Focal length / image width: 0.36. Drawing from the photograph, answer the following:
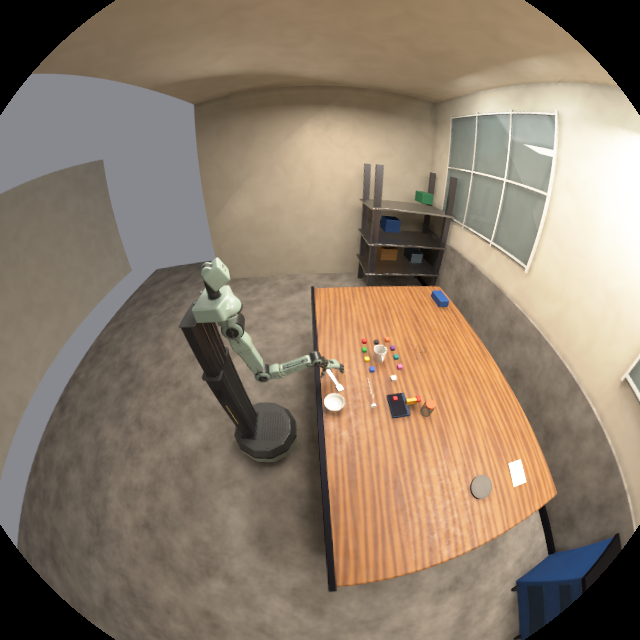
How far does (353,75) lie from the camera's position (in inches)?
71.69

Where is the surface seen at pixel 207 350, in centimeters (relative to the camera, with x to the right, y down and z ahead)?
(-57.7, 15.6, 107.1)

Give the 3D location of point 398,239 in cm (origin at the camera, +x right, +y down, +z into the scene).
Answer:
(126.7, -129.9, 339.1)

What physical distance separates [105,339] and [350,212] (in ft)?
17.15

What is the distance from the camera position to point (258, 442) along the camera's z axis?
1699 millimetres

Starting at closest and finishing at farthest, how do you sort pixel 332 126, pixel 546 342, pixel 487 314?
pixel 546 342
pixel 487 314
pixel 332 126

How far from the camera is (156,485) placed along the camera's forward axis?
4.628 feet

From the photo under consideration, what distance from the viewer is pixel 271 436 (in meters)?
1.75

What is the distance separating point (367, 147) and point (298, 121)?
1.22 meters

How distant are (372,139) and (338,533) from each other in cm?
464.5

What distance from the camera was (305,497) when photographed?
1.53 metres

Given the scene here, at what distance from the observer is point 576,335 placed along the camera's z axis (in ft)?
3.54

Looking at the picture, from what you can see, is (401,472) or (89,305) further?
(89,305)

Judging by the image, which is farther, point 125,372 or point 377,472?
point 125,372

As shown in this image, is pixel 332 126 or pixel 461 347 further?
pixel 332 126

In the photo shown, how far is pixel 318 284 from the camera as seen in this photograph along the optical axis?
13.682 feet

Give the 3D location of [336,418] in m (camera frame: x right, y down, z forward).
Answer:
(0.104, 0.618, 1.343)

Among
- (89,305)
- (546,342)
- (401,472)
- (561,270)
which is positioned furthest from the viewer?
(89,305)

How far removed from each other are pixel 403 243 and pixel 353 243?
1.14 m

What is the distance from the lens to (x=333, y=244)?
413.9 centimetres

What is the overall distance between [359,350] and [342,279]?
8.898ft

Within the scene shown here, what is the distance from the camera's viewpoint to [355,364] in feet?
5.54

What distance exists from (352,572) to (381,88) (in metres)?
5.22
